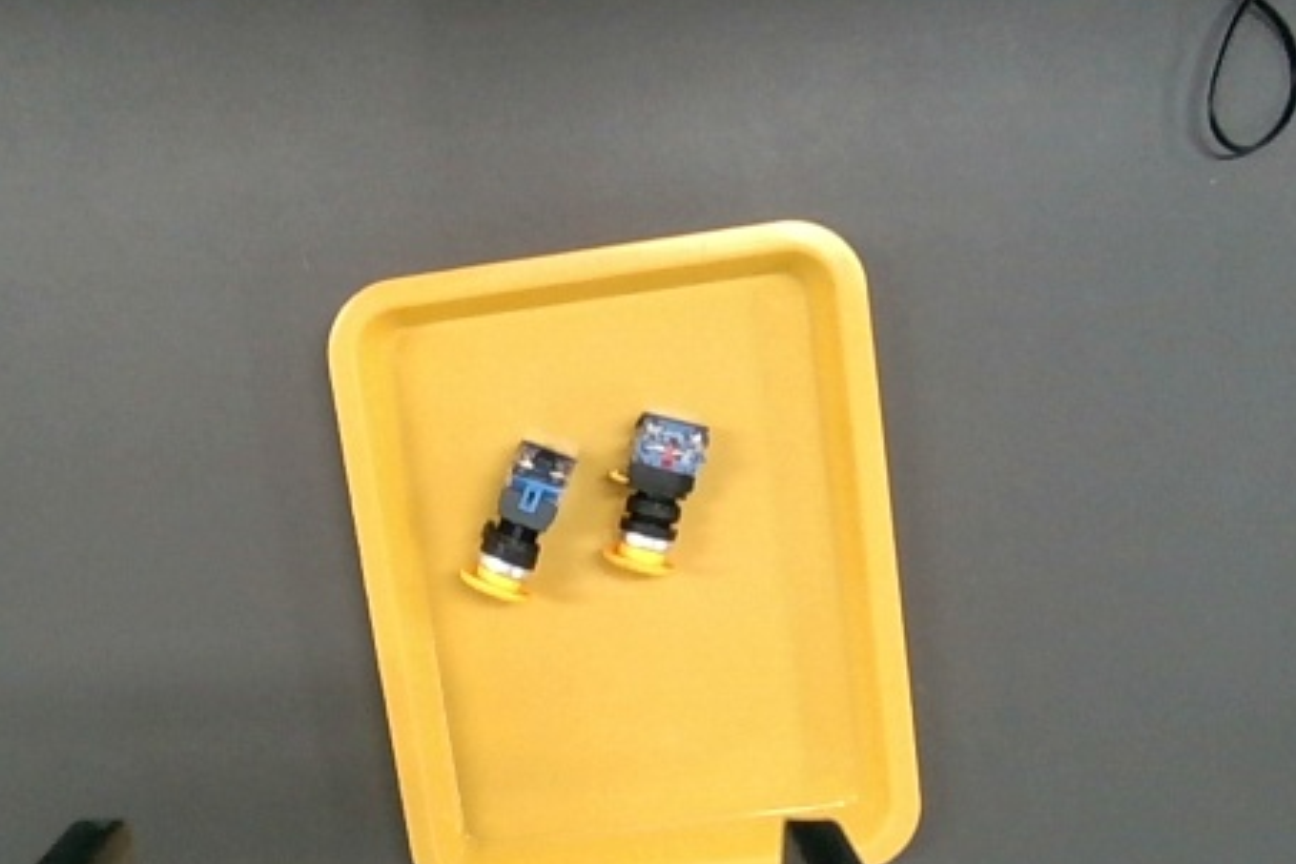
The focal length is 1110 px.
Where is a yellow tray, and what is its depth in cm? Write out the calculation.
Position in the image: (610, 736)
Edges: (371, 609), (892, 535)
Apparent size = sqrt((892 - 371)^2 + (609 - 535)^2) = 526 px
Actual size: about 26.7 cm
Depth = focal length * actual size / apparent size = 1110 * 26.7 / 526 = 56.3 cm
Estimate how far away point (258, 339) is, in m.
0.586
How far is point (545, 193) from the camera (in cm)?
56.5
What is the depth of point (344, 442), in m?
0.558
